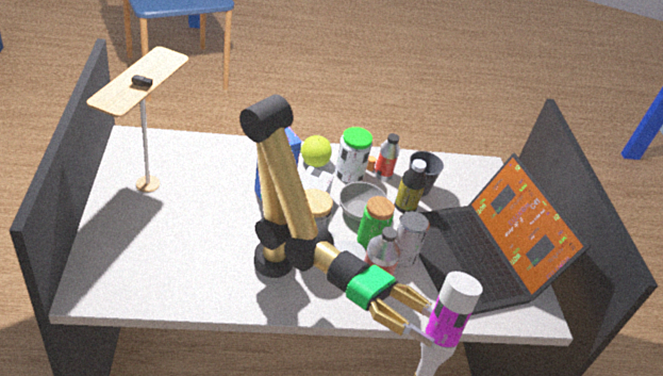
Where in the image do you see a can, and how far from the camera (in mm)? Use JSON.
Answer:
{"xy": [411, 236], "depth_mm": 1312}

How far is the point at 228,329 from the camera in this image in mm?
1224

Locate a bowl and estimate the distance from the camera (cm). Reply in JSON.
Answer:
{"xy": [358, 198], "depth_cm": 151.2}

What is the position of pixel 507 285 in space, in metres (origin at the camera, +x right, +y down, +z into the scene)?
(0.399, 0.222, 1.377)

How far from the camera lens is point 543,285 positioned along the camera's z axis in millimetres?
1339

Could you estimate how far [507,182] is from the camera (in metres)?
1.46

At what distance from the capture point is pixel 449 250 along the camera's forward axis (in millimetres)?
1428

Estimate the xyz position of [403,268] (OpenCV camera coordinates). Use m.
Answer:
(0.165, 0.185, 1.382)

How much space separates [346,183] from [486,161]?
0.44 m

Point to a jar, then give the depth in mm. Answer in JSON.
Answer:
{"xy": [375, 219], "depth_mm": 1327}

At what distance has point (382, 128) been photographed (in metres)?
2.89

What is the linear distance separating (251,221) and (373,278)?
413mm

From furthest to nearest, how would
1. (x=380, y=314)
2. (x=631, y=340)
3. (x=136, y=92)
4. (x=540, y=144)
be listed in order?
1. (x=631, y=340)
2. (x=540, y=144)
3. (x=136, y=92)
4. (x=380, y=314)

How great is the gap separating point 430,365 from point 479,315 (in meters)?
0.30

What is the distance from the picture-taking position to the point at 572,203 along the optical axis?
145.8cm

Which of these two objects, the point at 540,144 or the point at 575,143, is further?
the point at 540,144

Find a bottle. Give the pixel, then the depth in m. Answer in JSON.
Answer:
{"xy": [447, 324], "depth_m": 1.009}

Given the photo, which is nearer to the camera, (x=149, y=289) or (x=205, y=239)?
(x=149, y=289)

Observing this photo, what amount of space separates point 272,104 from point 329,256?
0.30 metres

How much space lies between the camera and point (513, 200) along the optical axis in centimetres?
143.7

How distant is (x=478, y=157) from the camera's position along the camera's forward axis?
5.651 ft
